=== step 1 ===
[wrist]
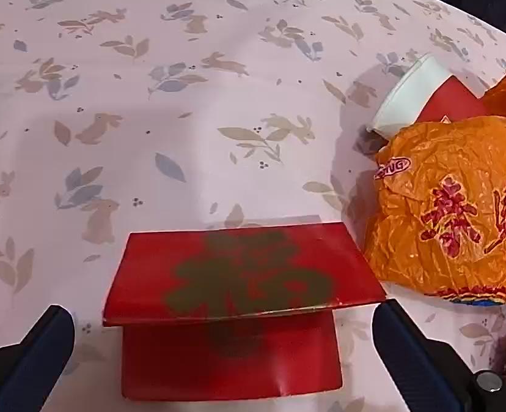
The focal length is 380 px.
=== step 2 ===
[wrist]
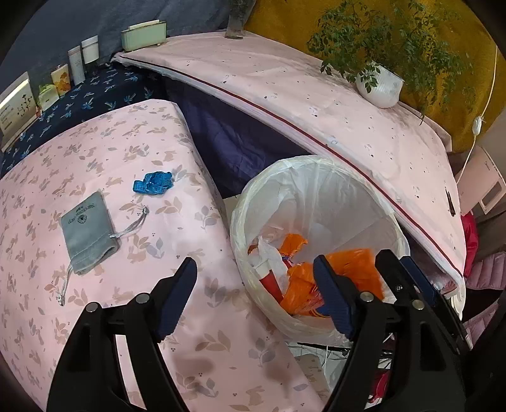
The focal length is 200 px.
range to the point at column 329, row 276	9.2 centimeters
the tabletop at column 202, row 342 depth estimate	14.5 centimeters
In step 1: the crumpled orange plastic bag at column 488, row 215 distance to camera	14.8 centimeters
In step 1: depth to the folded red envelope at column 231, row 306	11.2 centimeters
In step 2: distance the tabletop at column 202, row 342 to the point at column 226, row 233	12.4 centimeters
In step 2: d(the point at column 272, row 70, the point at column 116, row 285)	57.6 centimeters
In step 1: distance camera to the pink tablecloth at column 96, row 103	19.3 centimeters
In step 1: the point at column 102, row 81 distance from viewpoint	20.1 centimeters
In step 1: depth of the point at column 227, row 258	13.4 centimeters
